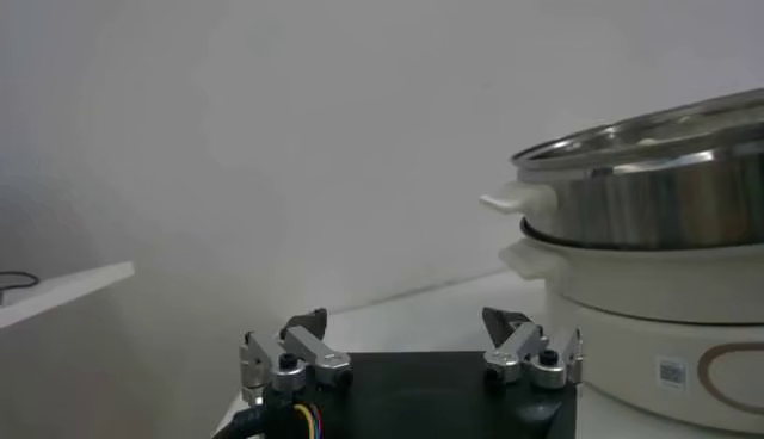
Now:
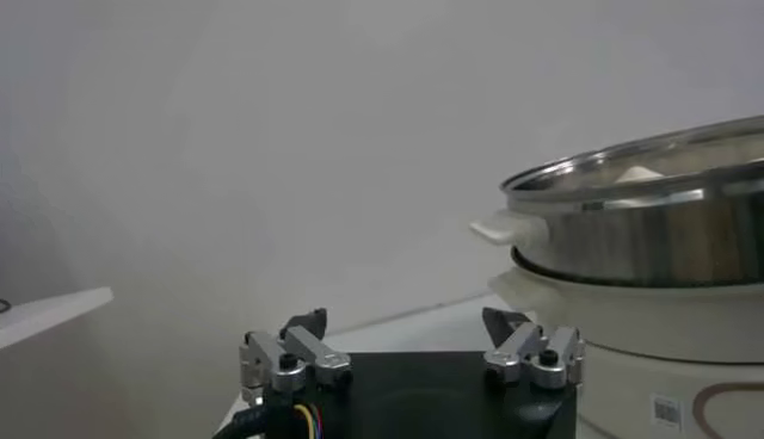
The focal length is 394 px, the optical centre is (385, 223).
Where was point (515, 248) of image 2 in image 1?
[524, 220]
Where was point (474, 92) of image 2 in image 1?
[484, 70]
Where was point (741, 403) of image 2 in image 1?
[746, 363]
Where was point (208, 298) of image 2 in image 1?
[222, 276]
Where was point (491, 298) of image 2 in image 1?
[502, 275]
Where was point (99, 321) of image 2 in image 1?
[119, 298]
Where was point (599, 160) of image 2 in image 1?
[611, 134]
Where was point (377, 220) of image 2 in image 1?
[388, 198]
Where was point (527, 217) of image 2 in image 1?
[535, 186]
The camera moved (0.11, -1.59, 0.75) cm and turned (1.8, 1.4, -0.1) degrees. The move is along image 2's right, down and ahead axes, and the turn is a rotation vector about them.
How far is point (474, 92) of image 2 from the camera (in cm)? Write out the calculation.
Match in image 1: (484, 70)
Lens distortion: small
With the camera's turn undone = (484, 70) rotated by (-1.8, -1.4, 0.1) degrees = (473, 85)
Shift in y = 85 - 92 = -7 px, too small to triangulate
Estimated depth ≈ 65.1 cm
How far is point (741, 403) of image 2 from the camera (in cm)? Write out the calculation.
Match in image 1: (746, 363)
Lens distortion: small
With the camera's turn undone = (746, 363) rotated by (-1.8, -1.4, 0.1) degrees = (732, 374)
Shift in y = 374 - 403 = -29 px
Pixels from centre = 374 - 223 = 151 px
Depth = (focal length × move down - pixels from centre × move ahead) / shift = (394 × (-1.59) - 151 × 0.75) / (-29) = (-626.46 - 113.25) / (-29) = -739.71 / (-29) = 25.5 cm
